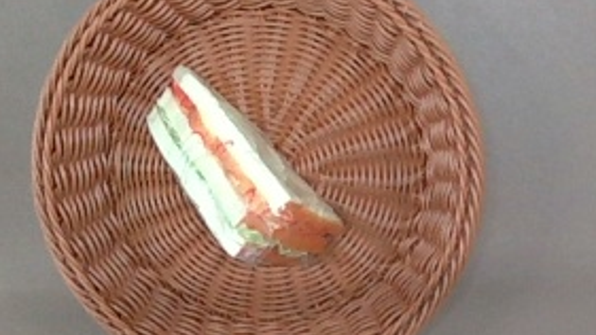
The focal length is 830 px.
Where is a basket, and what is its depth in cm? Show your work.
Pixel: (304, 39)
Opposite edges: (34, 166), (482, 166)
Size in the image = 482 − 34 = 448 px
True size ≈ 28.8 cm
Distance = focal length × true size ÷ size in the image = 830 × 28.8 ÷ 448 = 53.4 cm
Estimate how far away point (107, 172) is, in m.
0.570
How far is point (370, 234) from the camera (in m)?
0.578
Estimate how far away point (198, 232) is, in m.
0.579
